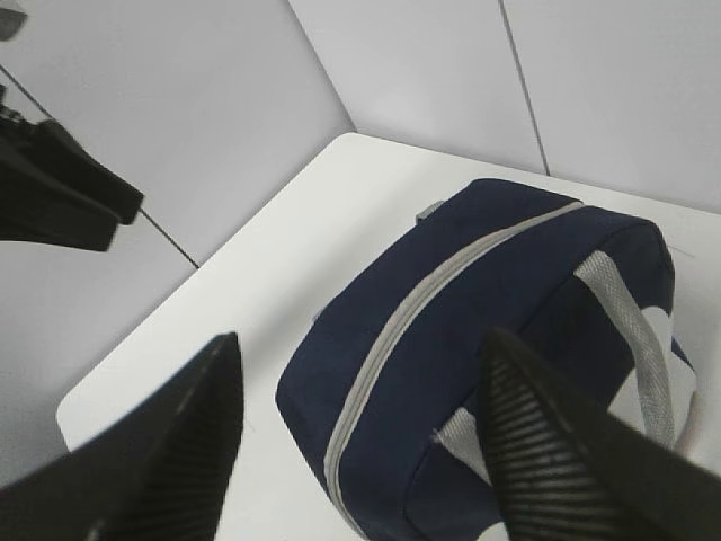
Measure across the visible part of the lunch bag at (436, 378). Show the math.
Physical size ~ 25.1 cm
Edge pixels: (298, 445), (672, 265)
Size in the image = sqrt((672 - 298)**2 + (445 - 265)**2) = 415 px
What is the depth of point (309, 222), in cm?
83.8
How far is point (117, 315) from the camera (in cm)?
83.5
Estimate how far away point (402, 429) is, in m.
0.273
